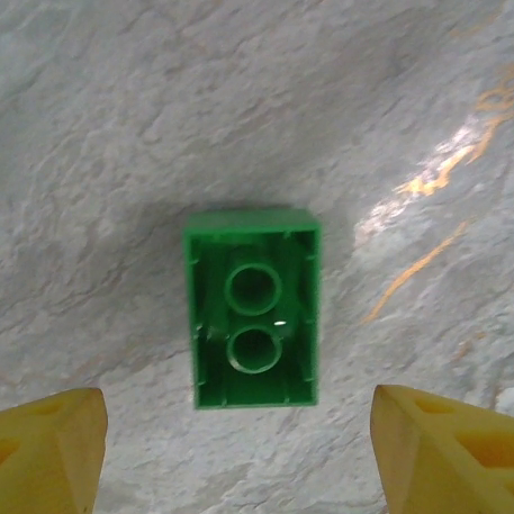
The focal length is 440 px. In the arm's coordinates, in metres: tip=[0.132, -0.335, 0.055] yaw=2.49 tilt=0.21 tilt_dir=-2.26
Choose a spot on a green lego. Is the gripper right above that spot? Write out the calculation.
Green lego: at (251, 259)
Where the gripper would land: (236, 361)
Error right in the image ≈ 0.004 m
Error up in the image ≈ 0.027 m
Image right, in the arm's axes = (cos(yaw), sin(yaw)) = (cos(2.49), sin(2.49)) = (-0.795, 0.606)
Image up, in the arm's axes = (-sin(yaw), cos(yaw)) = (-0.606, -0.795)
Move = error right * image right + error up * image up = 0.004 * (-0.795, 0.606) + 0.027 * (-0.606, -0.795) = (-0.020, -0.019) m
Target = tip + move = (0.132, -0.335) + (-0.020, -0.019) = (0.112, -0.354) m
Distance to move = sqrt((-0.020)^2 + (-0.019)^2) = 0.028 m
Lined up (within 0.02 m)? 0.028 >= 0.02, so no
